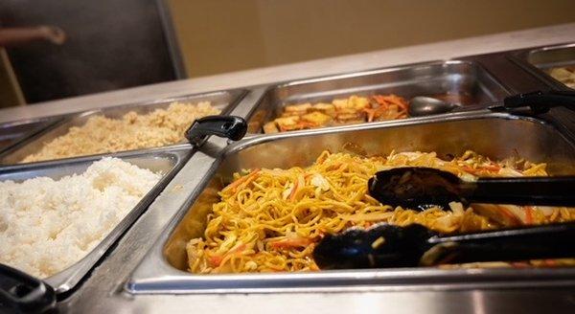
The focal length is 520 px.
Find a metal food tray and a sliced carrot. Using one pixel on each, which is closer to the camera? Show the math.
Metal food tray: pixel (384, 81), depth ≈ 68.9 cm
Sliced carrot: pixel (291, 243), depth ≈ 41.9 cm
Compare the depths: 41.9 < 68.9
Closer to the camera: sliced carrot
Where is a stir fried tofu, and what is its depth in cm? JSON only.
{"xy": [352, 103], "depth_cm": 65.3}
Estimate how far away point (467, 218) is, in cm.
39.4
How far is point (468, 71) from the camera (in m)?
0.649
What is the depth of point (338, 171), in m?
0.481
